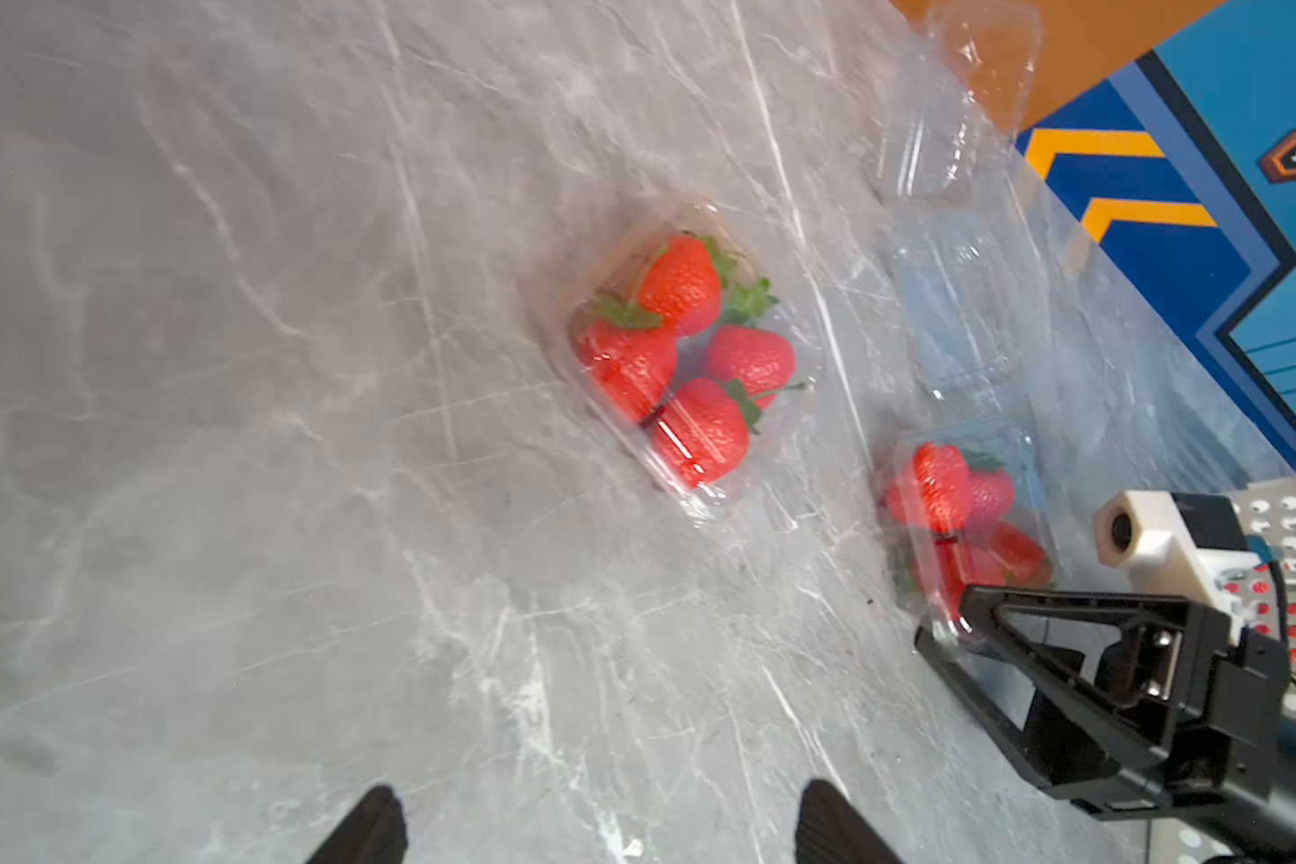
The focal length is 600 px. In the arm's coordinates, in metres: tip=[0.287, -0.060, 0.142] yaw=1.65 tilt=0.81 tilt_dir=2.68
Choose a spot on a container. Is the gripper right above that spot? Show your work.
Container: pixel (686, 346)
Where the gripper would land: (432, 703)
Offset right in the picture ≈ 0.081 m
Offset up in the picture ≈ 0.124 m
Picture right, in the arm's axes = (cos(yaw), sin(yaw)) = (cos(1.65), sin(1.65)) = (-0.079, 0.997)
Picture up, in the arm's axes = (-sin(yaw), cos(yaw)) = (-0.997, -0.079)
Move = offset right × picture right + offset up × picture up = 0.081 × (-0.079, 0.997) + 0.124 × (-0.997, -0.079) = (-0.130, 0.071) m
Goal = tip + move = (0.287, -0.060) + (-0.130, 0.071) = (0.157, 0.011) m
Length of the move = √((-0.130)² + 0.071²) = 0.148 m
Lined up (within 0.02 m)? 0.148 ≥ 0.02, so no
